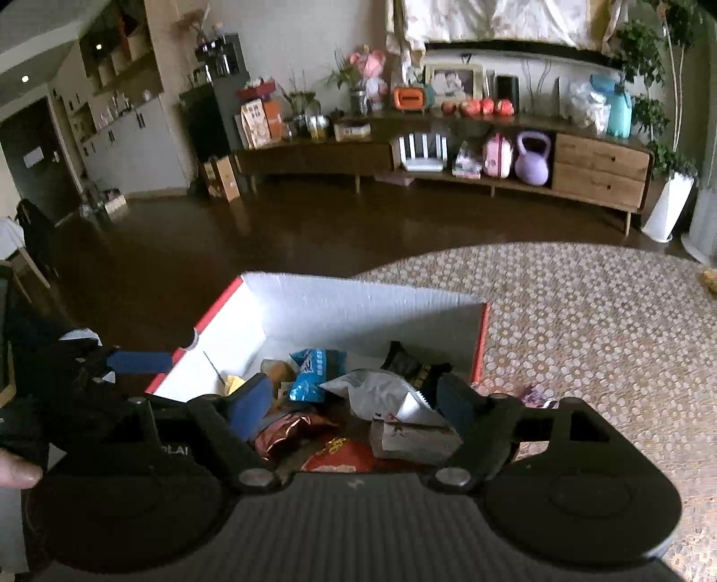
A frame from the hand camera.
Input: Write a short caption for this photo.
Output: Robot gripper over a box of packets
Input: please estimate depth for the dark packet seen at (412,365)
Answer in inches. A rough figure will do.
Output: Approximately 13 inches
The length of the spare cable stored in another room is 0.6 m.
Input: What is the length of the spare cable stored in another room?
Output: The spare cable is 0.6 m long.
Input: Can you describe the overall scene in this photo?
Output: A black gripper reaches toward an open box of wrapped packets in a home interior. Behind it is a room with a dark, shiny floor, a long low cabinet covered with assorted items, and some potted plants.
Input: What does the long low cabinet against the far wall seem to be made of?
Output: It seems to be made of wood.
